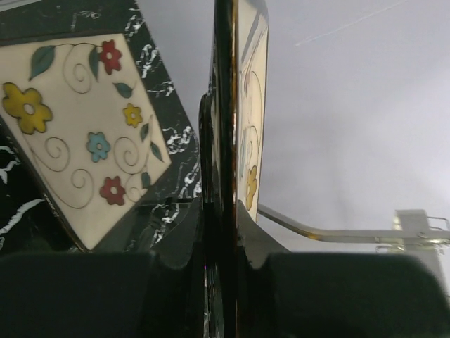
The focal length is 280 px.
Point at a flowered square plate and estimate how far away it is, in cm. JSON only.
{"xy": [79, 120], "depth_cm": 30.4}
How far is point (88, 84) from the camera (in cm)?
32.1
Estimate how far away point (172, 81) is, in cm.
51.8
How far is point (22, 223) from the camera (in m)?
0.252
